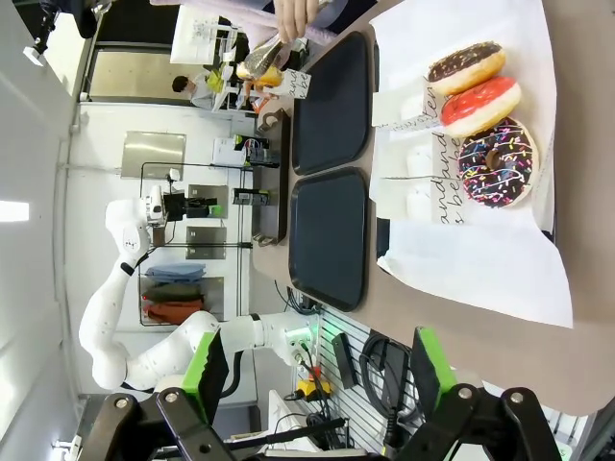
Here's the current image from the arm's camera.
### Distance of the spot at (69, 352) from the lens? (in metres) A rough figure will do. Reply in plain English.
3.6 meters or so.

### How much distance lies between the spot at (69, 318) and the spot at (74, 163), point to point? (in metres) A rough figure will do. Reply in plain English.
Roughly 2.0 meters in a straight line.

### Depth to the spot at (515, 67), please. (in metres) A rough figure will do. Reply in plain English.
Roughly 0.3 meters.

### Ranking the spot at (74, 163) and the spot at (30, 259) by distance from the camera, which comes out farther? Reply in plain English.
Looks like the spot at (74, 163).

